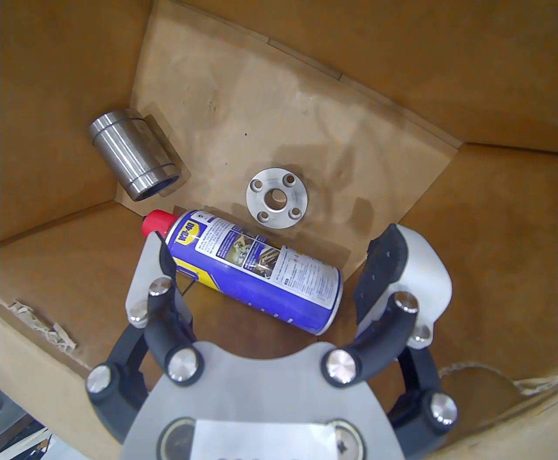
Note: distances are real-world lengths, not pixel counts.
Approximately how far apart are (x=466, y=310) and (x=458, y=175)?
0.338 feet

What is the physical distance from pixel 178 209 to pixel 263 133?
0.425ft

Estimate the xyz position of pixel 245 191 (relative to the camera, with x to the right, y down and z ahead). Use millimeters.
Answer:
(-24, -33, 211)

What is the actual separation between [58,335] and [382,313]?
0.635 feet

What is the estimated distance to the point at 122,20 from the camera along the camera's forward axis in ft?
0.548

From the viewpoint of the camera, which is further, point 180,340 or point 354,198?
point 354,198

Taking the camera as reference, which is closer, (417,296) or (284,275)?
(417,296)

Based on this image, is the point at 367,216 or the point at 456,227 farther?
the point at 367,216

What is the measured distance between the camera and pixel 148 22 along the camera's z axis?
169mm

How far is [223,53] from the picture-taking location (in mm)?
166

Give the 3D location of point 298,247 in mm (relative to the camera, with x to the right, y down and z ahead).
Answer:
(31, 25, 222)

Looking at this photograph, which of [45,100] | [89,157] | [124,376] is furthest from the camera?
[89,157]

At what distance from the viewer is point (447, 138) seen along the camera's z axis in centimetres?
15.4

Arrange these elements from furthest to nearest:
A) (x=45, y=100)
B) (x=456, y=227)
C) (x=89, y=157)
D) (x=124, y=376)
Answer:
(x=89, y=157)
(x=45, y=100)
(x=456, y=227)
(x=124, y=376)

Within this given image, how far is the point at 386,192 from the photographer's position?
0.594 feet

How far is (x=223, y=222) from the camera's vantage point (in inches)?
7.84

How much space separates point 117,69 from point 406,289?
284 millimetres

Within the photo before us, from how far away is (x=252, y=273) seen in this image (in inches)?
6.91

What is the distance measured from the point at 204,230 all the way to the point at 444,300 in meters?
0.168

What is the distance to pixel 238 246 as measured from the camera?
0.183 m

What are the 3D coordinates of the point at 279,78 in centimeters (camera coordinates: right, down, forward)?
(0.8, -11.9, 16.5)

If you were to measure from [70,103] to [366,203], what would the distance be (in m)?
0.277

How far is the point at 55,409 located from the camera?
138mm
